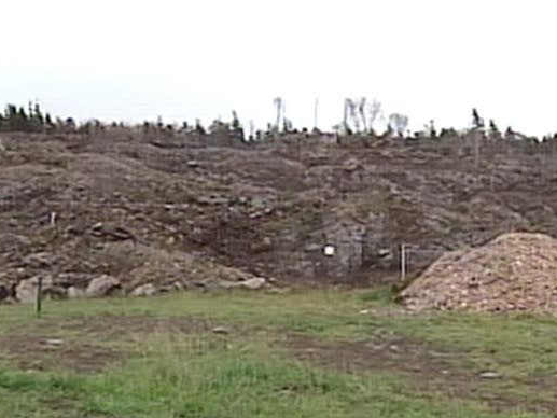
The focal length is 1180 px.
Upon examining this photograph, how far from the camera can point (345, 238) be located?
32095 mm

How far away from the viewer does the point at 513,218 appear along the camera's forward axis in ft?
115

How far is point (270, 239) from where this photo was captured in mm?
32151

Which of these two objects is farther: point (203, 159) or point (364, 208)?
point (203, 159)

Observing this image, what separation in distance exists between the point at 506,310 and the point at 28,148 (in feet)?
79.9

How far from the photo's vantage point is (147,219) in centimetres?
3264

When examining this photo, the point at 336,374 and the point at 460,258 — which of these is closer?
the point at 336,374

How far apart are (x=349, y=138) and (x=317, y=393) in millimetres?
40333

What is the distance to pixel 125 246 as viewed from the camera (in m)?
29.2

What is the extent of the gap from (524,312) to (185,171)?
836 inches

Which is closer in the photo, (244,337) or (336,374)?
(336,374)

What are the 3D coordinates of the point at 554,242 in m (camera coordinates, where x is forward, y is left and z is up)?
(23.20, -5.41, -0.67)

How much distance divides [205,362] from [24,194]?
77.2ft

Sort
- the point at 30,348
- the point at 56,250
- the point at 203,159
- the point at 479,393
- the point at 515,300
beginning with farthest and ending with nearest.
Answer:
the point at 203,159 > the point at 56,250 > the point at 515,300 > the point at 30,348 > the point at 479,393

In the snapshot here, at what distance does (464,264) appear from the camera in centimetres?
2244

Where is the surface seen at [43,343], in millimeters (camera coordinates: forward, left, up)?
(14614, 2908, -1661)

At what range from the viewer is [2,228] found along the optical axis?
30943 millimetres

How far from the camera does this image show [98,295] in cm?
2463

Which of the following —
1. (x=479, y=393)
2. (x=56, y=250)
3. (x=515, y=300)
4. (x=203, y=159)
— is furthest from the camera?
(x=203, y=159)

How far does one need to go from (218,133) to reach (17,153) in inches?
529

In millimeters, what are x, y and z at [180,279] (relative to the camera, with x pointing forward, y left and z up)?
(26188, 2174, -1565)

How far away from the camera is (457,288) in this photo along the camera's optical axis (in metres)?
21.3

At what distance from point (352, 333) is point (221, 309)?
14.6 ft
